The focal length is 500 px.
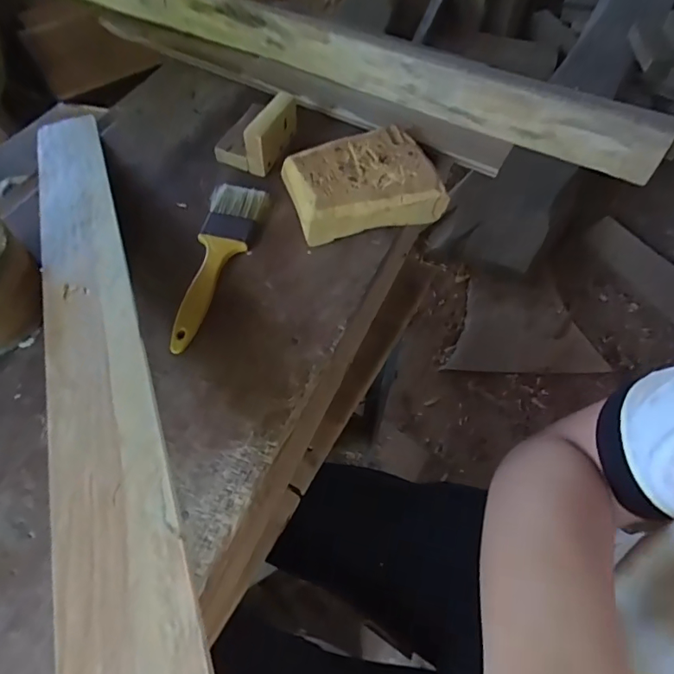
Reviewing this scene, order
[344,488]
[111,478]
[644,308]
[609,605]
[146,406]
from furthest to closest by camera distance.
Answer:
[644,308] > [344,488] > [146,406] > [111,478] > [609,605]

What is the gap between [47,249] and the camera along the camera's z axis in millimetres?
408

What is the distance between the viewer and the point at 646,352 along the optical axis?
4.180ft

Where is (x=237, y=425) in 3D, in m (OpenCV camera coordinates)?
(-0.075, 0.066, 0.374)

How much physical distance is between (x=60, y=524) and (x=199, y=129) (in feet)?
1.40

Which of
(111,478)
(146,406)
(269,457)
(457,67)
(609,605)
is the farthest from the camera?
(457,67)

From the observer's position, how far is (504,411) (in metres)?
1.17

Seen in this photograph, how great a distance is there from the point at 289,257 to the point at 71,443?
0.24m

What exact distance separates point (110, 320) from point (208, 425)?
0.338ft

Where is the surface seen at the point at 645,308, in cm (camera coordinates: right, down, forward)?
(79.7, -7.5, 129.3)

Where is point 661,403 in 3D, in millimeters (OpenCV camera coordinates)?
(194, 40, 299)

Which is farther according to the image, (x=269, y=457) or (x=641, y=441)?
(x=269, y=457)

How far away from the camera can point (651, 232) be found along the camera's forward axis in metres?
1.47

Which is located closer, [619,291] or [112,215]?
[112,215]

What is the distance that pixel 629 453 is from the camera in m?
0.30

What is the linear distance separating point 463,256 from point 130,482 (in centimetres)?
124.6

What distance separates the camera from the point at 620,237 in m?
1.44

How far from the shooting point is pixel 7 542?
33.0 cm

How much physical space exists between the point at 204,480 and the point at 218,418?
4.5cm

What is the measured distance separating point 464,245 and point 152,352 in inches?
43.59

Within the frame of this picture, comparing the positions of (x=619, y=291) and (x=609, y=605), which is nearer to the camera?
(x=609, y=605)

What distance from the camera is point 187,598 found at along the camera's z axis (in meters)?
0.23

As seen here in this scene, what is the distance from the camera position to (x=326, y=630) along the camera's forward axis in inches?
37.35
